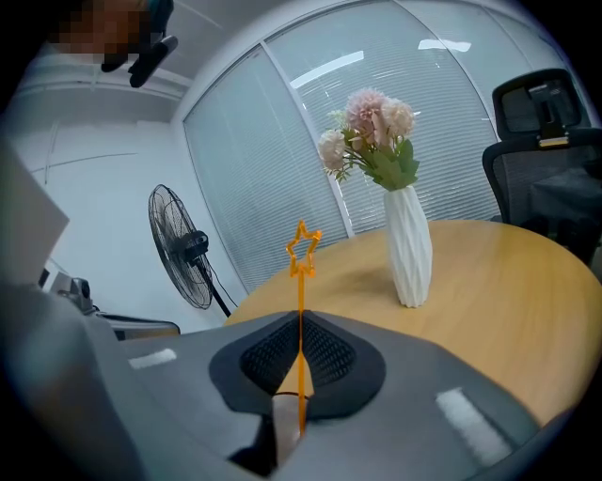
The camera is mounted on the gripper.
Estimate depth: the surface at (293, 233).
94.3 centimeters.

Estimate depth: the surface at (359, 241).
64.6 centimeters.

Estimate depth: the surface at (186, 302).
97.0 centimeters.

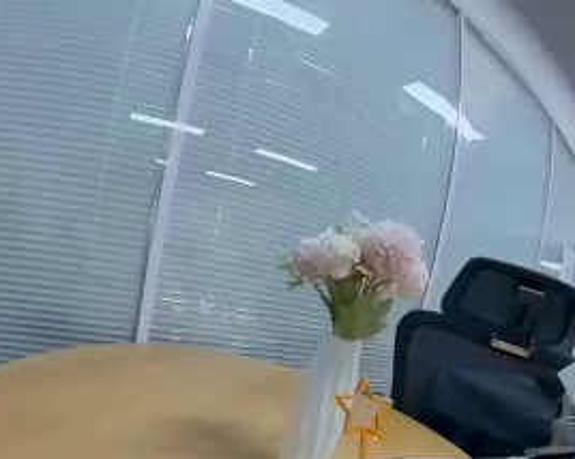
Estimate depth: the surface at (50, 442).
26.8 centimeters.

Estimate depth: the surface at (108, 387).
46.6 centimeters.

Estimate depth: the surface at (365, 134).
117.5 centimeters.

